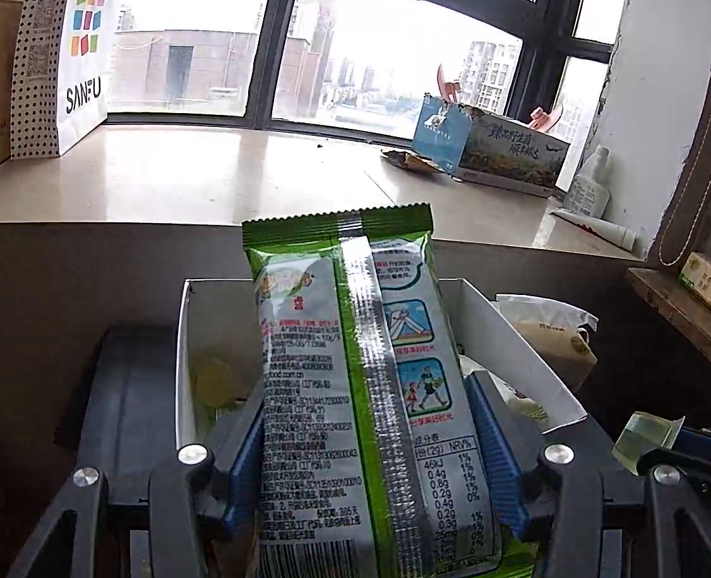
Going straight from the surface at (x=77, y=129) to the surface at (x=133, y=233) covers 42.4 centimetres.
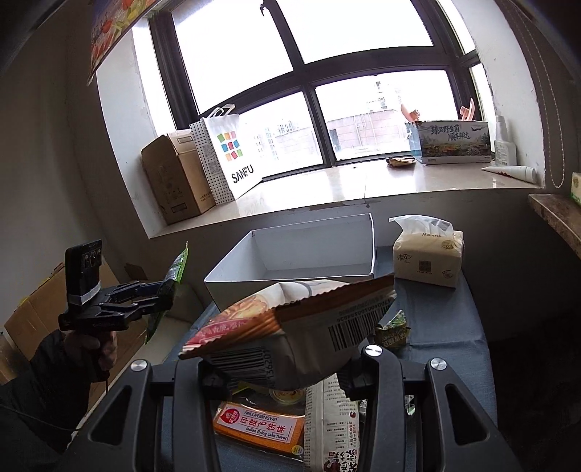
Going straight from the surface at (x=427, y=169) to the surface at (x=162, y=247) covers 107.7 centimetres.
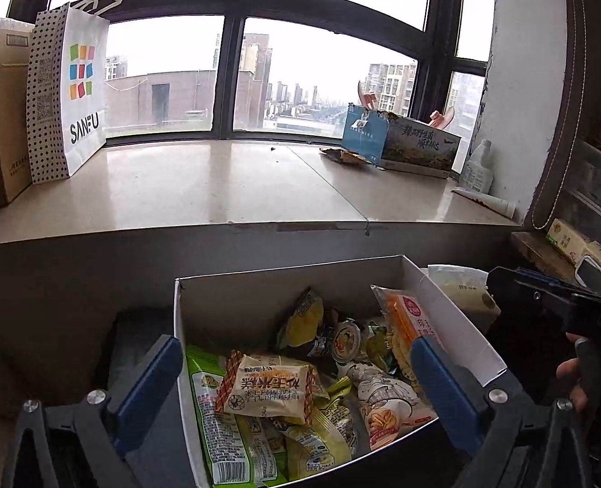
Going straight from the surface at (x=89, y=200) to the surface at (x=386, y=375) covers 48.9 centimetres.
